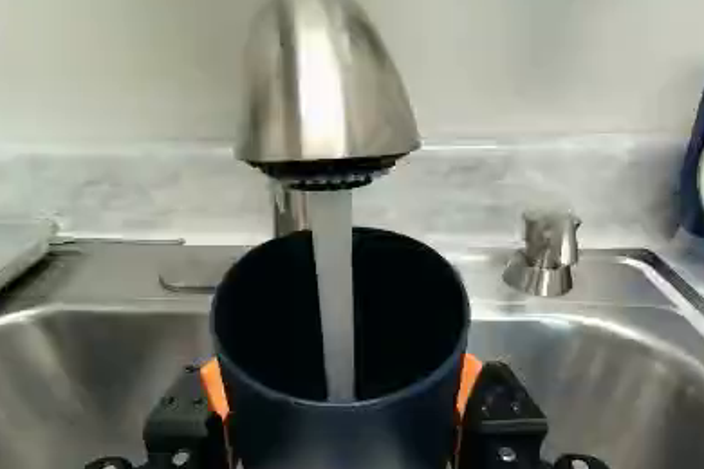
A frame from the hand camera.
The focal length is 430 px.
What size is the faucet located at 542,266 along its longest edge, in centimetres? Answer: 6.6 centimeters
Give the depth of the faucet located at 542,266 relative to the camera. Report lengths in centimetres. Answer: 34.1 centimeters
